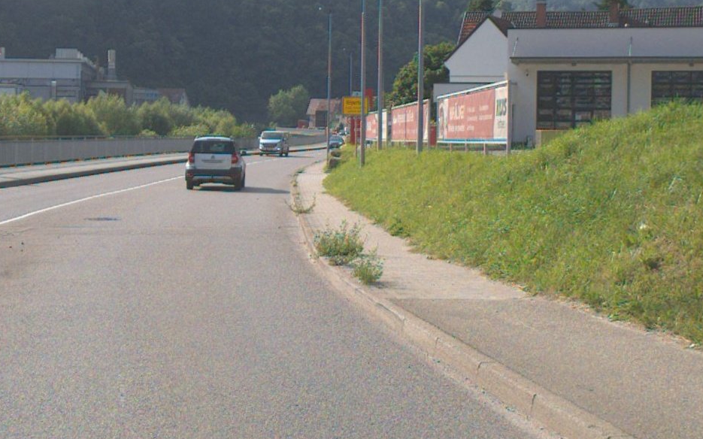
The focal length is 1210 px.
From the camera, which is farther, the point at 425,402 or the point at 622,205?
the point at 622,205

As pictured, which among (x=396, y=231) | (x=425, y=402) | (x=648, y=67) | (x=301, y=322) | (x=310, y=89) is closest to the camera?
(x=425, y=402)

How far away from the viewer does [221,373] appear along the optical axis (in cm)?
818

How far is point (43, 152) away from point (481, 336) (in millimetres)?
46076

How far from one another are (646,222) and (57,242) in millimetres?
10302

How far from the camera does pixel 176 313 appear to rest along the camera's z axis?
36.7 ft

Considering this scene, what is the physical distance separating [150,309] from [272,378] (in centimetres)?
356

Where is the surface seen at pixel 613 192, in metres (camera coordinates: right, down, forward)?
(2.84, -0.29, 13.48)

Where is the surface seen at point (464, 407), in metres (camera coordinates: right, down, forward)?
(0.65, 1.04, 7.25)

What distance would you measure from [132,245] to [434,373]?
435 inches

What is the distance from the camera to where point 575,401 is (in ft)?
22.2

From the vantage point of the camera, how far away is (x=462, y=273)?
13.4 meters

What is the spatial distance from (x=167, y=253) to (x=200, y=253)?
1.54 ft

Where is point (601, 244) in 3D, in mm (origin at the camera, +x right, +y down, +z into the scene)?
(2412, 223, 12056)

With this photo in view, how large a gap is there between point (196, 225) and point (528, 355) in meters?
15.0

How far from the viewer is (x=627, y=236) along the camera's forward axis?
11694 millimetres

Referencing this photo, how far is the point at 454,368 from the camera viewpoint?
846 centimetres

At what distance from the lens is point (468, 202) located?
17.7 metres

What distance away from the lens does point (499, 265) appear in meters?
13.3

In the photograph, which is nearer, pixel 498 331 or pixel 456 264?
pixel 498 331

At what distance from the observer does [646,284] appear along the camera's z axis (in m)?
10.2

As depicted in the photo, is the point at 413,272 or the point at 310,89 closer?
the point at 413,272

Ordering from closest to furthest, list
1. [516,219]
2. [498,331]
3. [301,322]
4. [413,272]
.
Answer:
[498,331] < [301,322] < [413,272] < [516,219]
